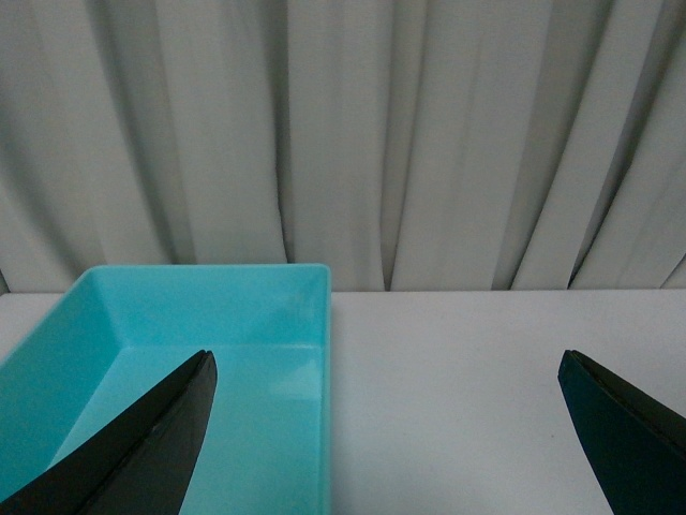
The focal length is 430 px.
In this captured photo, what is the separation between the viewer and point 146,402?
0.258ft

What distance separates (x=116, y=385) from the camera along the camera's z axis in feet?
1.40

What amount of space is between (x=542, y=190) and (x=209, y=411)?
0.50m

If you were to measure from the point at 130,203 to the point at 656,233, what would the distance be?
62.8 cm

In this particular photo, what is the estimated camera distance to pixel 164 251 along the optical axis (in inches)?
20.84

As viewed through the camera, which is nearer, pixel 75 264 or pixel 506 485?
pixel 506 485

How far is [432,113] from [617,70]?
7.19 inches

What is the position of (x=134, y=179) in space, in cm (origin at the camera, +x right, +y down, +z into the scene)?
(-22.7, -9.2, 46.5)

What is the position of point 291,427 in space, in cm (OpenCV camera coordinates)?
(-4.6, 14.7, 38.3)

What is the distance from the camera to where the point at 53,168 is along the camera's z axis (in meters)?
0.49

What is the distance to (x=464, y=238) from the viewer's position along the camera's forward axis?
523 millimetres

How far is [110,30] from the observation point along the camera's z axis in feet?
1.32

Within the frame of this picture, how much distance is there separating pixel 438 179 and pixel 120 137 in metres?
0.34

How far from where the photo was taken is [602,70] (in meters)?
0.41

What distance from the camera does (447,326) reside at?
509mm

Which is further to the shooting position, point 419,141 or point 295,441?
point 419,141

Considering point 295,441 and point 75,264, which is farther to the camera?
point 75,264
